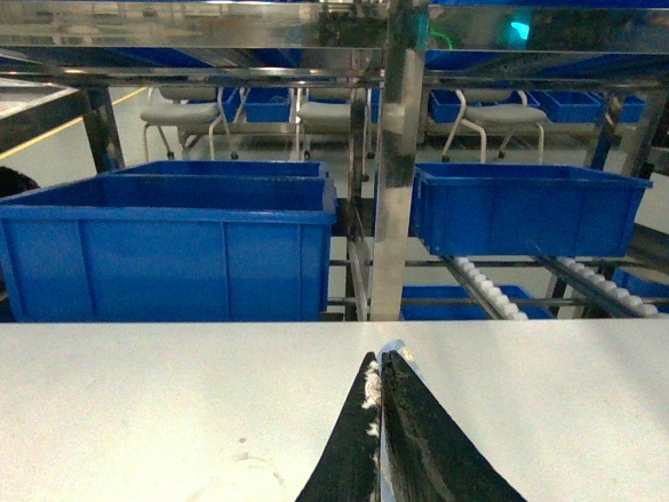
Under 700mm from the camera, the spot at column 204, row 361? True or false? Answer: True.
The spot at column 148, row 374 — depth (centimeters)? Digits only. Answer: 49.5
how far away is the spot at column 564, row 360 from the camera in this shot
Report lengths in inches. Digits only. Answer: 20.4
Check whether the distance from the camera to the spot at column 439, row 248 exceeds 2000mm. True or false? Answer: False.
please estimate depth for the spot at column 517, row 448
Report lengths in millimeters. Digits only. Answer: 414
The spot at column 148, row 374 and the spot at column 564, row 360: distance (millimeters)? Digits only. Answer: 466
